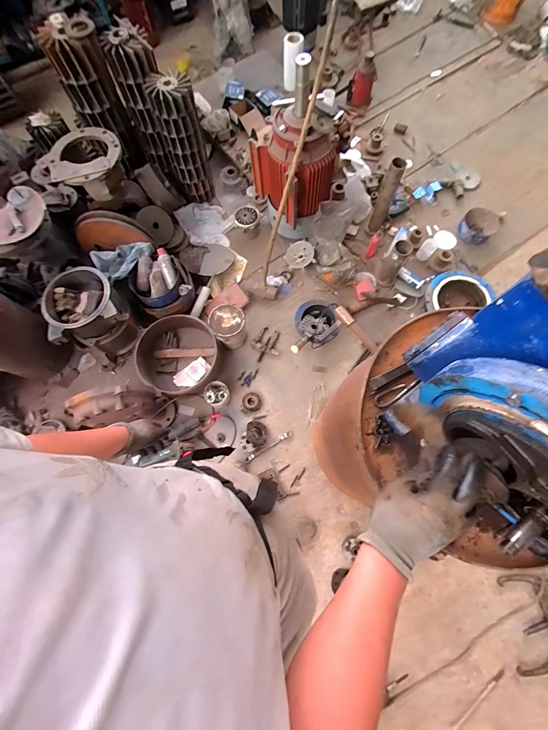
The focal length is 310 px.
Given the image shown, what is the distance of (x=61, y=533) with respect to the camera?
223mm

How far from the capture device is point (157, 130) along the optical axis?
65.26 inches

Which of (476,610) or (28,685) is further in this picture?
(476,610)

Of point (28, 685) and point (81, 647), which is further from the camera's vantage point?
point (81, 647)

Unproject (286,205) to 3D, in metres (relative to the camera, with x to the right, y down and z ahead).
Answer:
(0.063, -0.778, 1.499)

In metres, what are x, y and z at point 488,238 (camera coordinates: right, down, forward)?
(1.332, -0.784, 1.912)

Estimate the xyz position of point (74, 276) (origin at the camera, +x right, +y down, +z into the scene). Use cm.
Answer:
(-100.8, -44.6, 156.0)

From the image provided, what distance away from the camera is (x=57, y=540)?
0.22m

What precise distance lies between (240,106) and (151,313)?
1.46 metres

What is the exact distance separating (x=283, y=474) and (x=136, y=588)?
4.553 feet

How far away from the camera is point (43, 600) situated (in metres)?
0.18

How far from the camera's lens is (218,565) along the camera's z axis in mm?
307

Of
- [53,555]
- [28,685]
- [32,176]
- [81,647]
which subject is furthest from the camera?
[32,176]

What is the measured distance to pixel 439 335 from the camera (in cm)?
58.4

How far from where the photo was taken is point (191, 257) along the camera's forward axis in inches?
71.05

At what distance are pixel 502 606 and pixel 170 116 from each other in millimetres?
2807

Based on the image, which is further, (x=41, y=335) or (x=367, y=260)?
(x=367, y=260)

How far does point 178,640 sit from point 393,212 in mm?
2209

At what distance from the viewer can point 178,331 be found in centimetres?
176.3

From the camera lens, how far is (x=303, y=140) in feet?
4.38

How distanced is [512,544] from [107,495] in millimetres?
520

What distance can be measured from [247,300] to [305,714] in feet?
5.46

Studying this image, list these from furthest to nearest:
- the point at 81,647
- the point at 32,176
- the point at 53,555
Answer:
the point at 32,176, the point at 53,555, the point at 81,647
